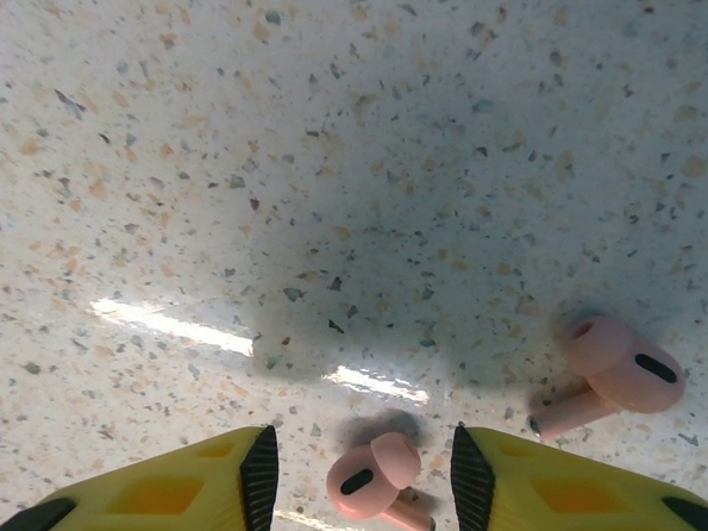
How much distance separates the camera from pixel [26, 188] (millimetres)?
101 millimetres
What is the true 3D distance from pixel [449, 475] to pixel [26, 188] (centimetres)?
11.8 centimetres
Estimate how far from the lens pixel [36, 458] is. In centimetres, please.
12.4 centimetres
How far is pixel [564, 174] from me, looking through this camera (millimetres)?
91 millimetres
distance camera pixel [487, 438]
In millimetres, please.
80 millimetres
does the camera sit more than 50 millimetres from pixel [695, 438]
Yes
